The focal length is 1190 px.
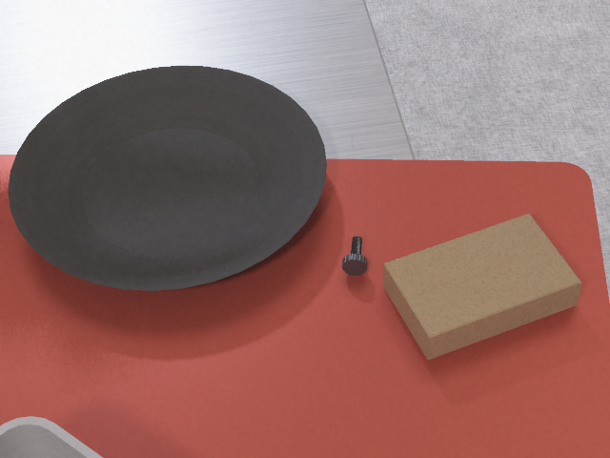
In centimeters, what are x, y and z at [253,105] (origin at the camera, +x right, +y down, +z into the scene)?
(-3.3, -7.8, 75.6)

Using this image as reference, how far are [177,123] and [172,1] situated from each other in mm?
139

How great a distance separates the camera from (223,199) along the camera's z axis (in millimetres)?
716

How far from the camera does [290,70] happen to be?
804 millimetres

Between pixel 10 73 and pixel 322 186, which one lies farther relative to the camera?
pixel 10 73

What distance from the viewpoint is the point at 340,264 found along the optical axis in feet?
2.243

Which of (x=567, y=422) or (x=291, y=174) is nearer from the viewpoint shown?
(x=567, y=422)

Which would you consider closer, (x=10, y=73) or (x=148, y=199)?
(x=148, y=199)

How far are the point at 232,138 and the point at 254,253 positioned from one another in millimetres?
111

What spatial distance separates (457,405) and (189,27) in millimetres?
360

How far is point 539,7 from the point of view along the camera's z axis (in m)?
2.164

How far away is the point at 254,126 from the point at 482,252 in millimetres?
177

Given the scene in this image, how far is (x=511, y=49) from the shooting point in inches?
82.17

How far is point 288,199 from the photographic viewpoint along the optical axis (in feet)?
2.301

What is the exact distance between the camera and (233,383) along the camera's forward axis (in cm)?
63.1

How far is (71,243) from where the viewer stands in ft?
2.246

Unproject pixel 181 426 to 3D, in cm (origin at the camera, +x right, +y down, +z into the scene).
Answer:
(-6.4, 10.1, 61.3)
